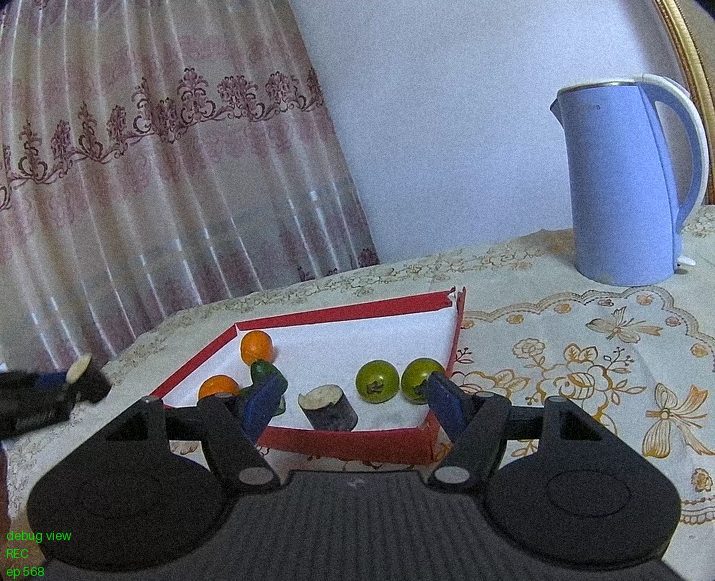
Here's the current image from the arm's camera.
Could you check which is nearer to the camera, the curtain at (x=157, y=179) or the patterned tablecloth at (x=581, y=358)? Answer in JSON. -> {"value": "patterned tablecloth"}
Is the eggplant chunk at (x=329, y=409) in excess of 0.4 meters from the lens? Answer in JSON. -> {"value": false}
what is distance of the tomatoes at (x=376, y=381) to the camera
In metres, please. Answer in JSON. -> {"value_m": 0.245}
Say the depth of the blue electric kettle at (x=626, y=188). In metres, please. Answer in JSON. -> {"value_m": 0.245}
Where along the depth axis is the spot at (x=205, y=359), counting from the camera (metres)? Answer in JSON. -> {"value_m": 0.400}
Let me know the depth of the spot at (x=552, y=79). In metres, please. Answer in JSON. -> {"value_m": 0.641}
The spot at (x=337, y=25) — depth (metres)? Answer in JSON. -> {"value_m": 0.951}
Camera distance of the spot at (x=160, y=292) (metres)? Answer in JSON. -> {"value_m": 0.906}
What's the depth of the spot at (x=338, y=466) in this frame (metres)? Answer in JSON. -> {"value_m": 0.207}
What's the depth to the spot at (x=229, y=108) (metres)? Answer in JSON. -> {"value_m": 0.924}
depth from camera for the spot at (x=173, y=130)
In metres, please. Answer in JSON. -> {"value_m": 0.879}
